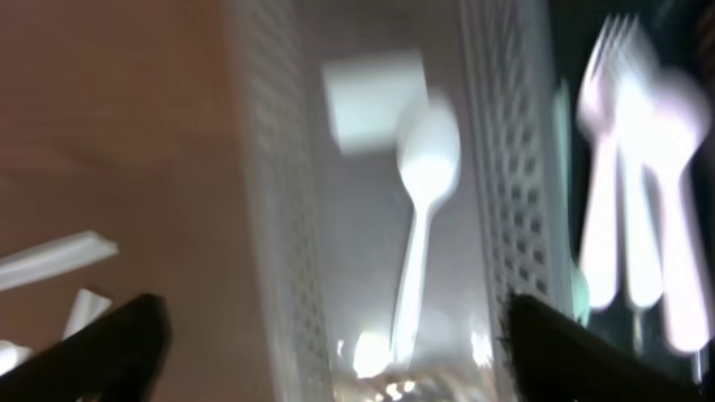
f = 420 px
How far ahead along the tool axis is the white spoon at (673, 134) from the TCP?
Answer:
about 160 mm
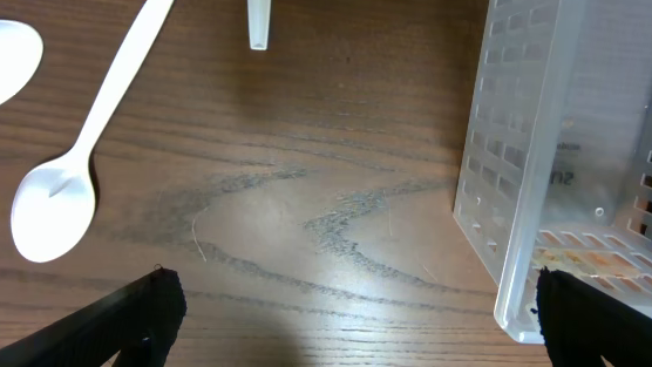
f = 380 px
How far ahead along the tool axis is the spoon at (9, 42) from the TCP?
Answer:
about 110 mm
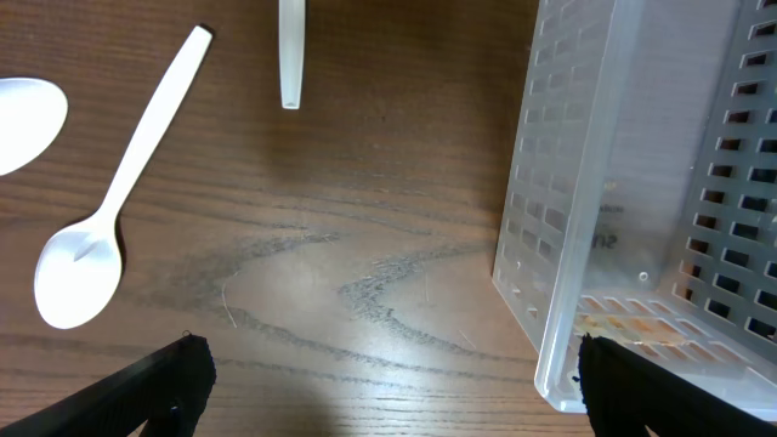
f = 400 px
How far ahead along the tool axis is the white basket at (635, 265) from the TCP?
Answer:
about 119 mm
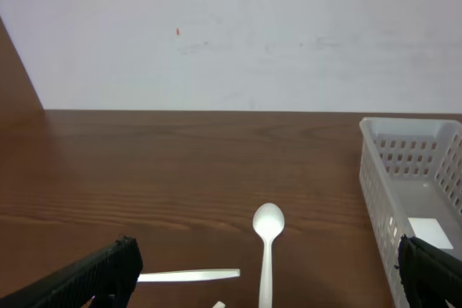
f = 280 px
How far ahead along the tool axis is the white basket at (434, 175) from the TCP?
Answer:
about 263 mm
